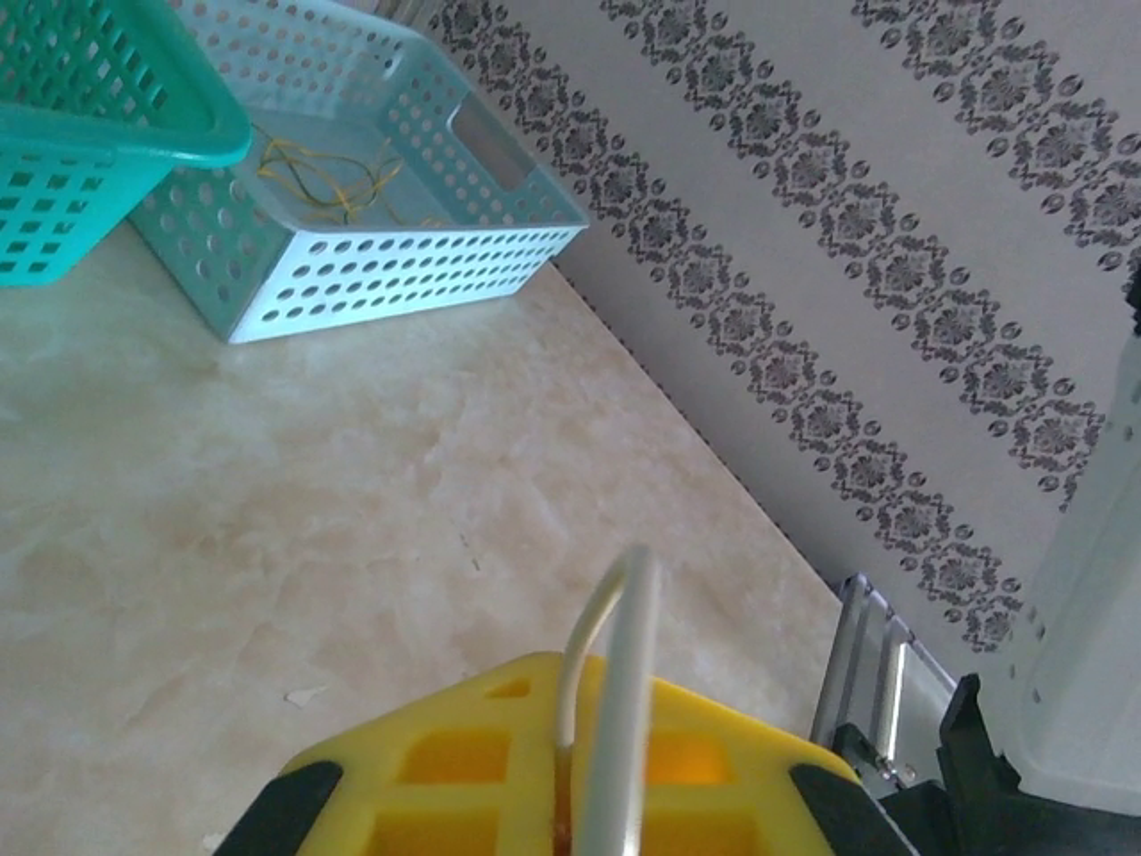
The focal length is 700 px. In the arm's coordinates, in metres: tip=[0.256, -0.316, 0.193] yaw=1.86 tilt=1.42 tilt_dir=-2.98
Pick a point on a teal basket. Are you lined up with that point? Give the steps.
Teal basket: pixel (113, 98)
Where the gripper would land if it went straight down: below the picture
Error right in the picture ≈ -0.154 m
Error up in the picture ≈ 0.242 m
Picture right, in the arm's axes = (cos(yaw), sin(yaw)) = (cos(1.86), sin(1.86)) = (-0.285, 0.958)
Picture up, in the arm's axes = (-sin(yaw), cos(yaw)) = (-0.958, -0.285)
Move = error right × picture right + error up × picture up = -0.154 × (-0.285, 0.958) + 0.242 × (-0.958, -0.285) = (-0.188, -0.217) m
New position = tip + move = (0.256, -0.316) + (-0.188, -0.217) = (0.068, -0.533) m
Length of the move = √((-0.188)² + (-0.217)²) = 0.287 m
Lined up (within 0.02 m)? 0.287 ≥ 0.02, so no
